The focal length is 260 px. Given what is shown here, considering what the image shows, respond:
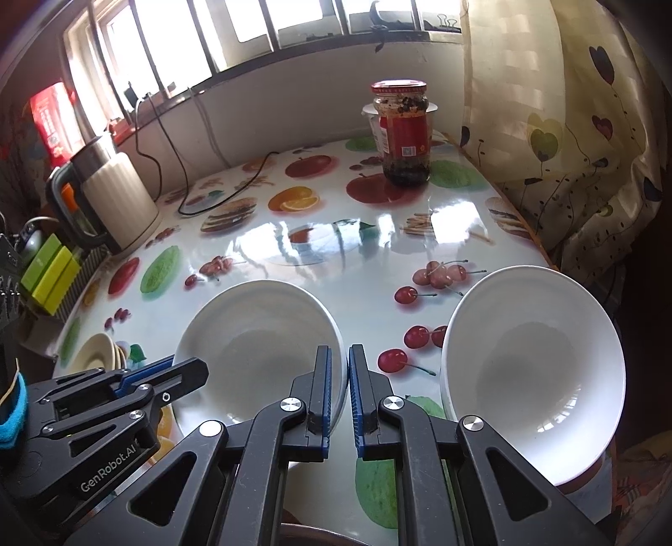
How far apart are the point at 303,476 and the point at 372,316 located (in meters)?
0.13

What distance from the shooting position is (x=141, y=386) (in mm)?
99

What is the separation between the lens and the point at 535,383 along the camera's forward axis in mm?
121

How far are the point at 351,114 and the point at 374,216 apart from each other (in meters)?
0.31

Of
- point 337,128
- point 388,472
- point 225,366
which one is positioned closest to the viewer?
point 388,472

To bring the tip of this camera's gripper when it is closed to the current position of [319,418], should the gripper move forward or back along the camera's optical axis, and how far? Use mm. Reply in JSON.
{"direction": "back", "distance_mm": 56}

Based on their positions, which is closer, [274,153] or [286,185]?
[286,185]

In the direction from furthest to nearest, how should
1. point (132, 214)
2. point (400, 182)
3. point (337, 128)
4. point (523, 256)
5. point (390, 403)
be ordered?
point (337, 128)
point (132, 214)
point (400, 182)
point (523, 256)
point (390, 403)

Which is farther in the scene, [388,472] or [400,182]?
[400,182]

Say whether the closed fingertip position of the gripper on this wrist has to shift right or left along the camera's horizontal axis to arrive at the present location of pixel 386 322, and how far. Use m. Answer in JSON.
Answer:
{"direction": "right", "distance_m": 0.038}

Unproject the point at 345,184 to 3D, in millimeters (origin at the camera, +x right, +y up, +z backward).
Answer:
(14, 141, -342)

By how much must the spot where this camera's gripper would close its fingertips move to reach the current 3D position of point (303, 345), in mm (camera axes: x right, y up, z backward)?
(-20, 1, -19)

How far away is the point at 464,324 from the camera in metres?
0.11

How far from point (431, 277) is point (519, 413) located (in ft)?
0.44

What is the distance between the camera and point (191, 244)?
334 mm

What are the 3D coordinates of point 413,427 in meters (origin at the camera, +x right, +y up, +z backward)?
(0.023, -0.042, -0.065)

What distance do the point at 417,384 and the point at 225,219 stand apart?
336 millimetres

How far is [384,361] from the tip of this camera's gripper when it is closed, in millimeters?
60

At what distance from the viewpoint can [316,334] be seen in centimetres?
14.2

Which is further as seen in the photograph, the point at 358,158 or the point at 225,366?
the point at 358,158

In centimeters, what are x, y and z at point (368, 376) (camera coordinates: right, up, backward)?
(1.2, -3.5, -9.4)

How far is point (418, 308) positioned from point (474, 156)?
353 mm

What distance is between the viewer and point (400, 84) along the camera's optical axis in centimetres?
21.4

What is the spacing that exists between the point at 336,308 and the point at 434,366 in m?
0.09

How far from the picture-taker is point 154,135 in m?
0.43

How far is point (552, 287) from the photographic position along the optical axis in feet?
0.35

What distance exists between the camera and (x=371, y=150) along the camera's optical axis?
0.41 meters
